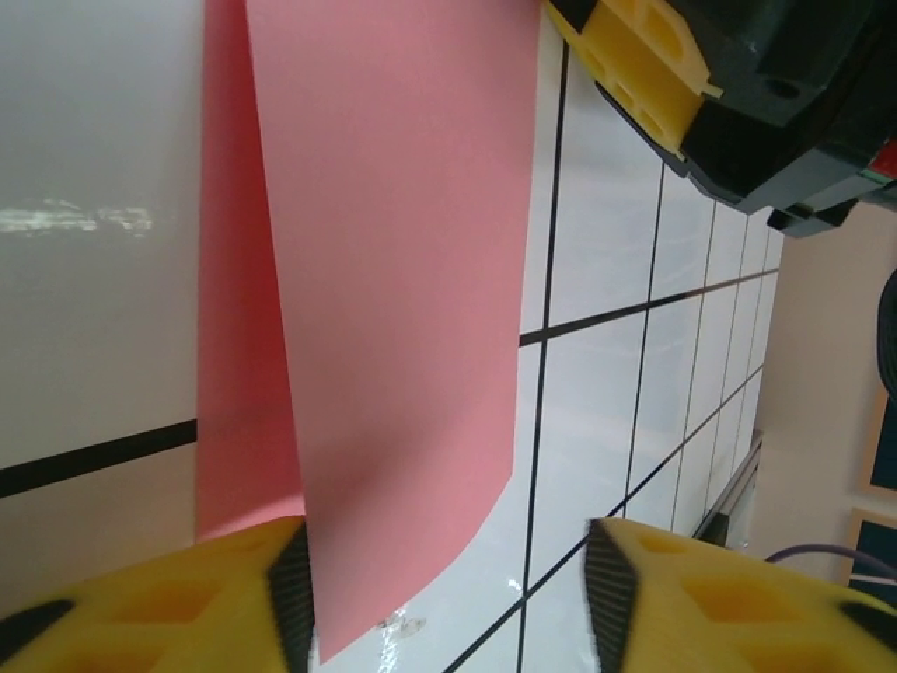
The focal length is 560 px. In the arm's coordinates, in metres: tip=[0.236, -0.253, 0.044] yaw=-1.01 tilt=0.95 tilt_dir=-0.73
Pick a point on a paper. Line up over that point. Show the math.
Paper: at (391, 282)
Spot straight below the gripper: (317, 481)
Gap right in the picture ≈ 0.023 m
Gap up in the picture ≈ 0.039 m
Picture right, in the arm's axes = (cos(yaw), sin(yaw)) = (cos(-1.01), sin(-1.01)) = (0.532, -0.847)
Picture up, in the arm's axes = (-sin(yaw), cos(yaw)) = (0.847, 0.532)
Move = gap right · picture right + gap up · picture up = 0.023 · (0.532, -0.847) + 0.039 · (0.847, 0.532) = (0.045, 0.001) m
Goal = tip + move = (0.236, -0.253) + (0.045, 0.001) = (0.281, -0.252) m
Length of the move = √(0.045² + 0.001²) = 0.045 m
Lined up before the move (within 0.02 m)? 0.045 ≥ 0.02, so no
